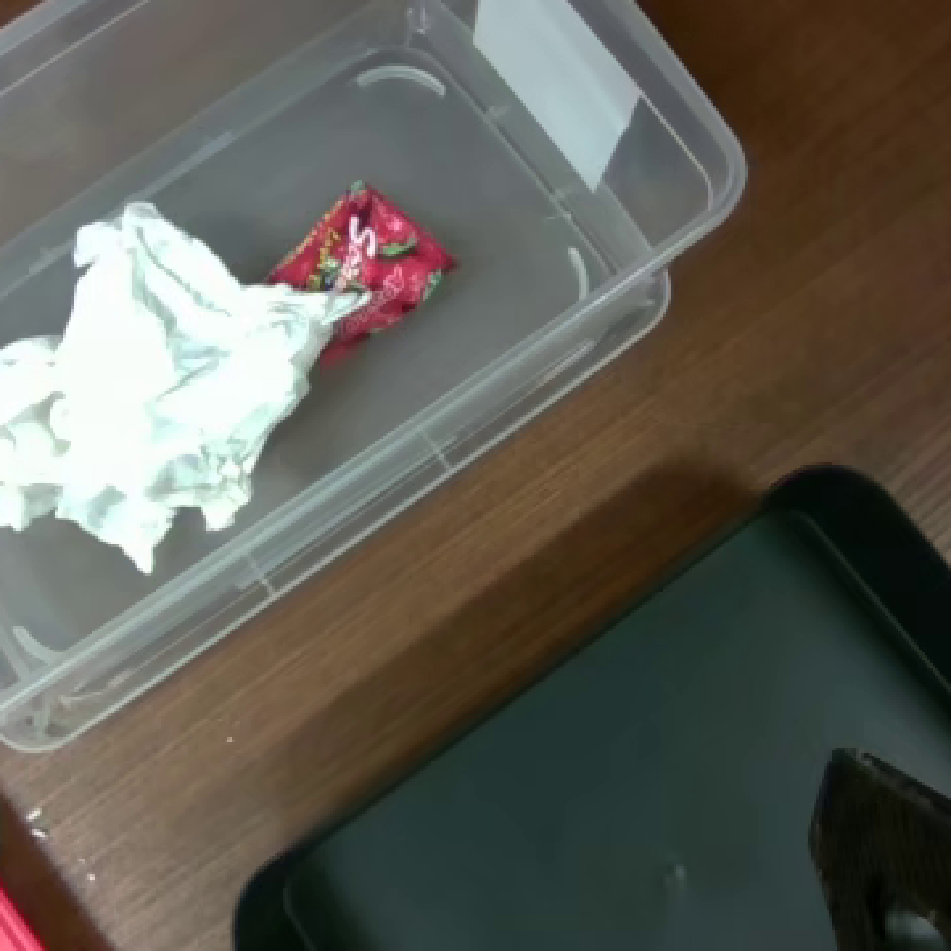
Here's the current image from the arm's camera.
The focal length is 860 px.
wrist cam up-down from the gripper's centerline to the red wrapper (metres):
up: 0.010
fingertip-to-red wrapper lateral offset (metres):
left: 0.014
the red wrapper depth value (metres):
0.335
